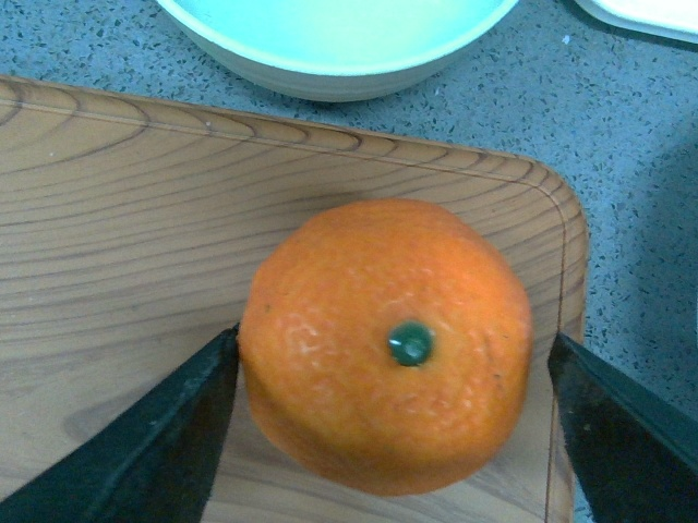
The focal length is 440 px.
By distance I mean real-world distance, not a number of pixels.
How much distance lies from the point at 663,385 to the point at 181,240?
0.630 ft

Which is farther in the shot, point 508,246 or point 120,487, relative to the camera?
point 508,246

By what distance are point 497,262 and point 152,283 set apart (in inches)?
4.49

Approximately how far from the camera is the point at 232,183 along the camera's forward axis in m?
0.16

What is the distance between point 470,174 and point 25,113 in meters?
0.16

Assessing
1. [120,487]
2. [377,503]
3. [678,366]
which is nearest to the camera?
[120,487]

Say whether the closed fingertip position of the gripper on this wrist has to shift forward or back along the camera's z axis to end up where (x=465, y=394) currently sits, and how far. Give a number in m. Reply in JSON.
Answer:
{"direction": "back", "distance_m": 0.020}

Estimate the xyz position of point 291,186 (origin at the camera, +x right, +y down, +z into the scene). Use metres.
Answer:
(-0.021, -0.030, 0.159)

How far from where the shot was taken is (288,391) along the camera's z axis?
8.5 centimetres

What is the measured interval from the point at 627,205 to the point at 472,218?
2.87 inches

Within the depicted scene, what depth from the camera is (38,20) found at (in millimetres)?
172

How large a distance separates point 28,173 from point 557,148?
0.20m

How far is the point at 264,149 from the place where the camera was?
0.16 m

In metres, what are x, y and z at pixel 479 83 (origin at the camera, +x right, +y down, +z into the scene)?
(0.055, -0.078, 0.183)

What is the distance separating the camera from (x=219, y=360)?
85mm

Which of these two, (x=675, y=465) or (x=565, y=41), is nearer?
(x=675, y=465)

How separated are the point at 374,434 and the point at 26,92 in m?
0.17

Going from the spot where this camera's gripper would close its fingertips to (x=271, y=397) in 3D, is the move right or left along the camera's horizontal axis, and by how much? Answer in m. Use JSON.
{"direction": "left", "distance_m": 0.026}

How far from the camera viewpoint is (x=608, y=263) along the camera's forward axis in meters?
0.18

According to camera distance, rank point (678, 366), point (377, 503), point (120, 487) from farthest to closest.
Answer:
point (678, 366) > point (377, 503) > point (120, 487)

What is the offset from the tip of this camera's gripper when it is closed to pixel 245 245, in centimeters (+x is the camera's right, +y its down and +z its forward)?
(-4.7, -2.7, 5.2)

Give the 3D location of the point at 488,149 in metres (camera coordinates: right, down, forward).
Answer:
(0.055, -0.047, 0.171)

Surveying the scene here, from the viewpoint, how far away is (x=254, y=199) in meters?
0.16

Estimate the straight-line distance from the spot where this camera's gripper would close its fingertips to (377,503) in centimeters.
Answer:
7.4

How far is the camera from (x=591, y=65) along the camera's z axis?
0.19 metres

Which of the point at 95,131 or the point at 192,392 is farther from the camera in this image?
the point at 95,131

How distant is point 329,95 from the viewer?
137 millimetres
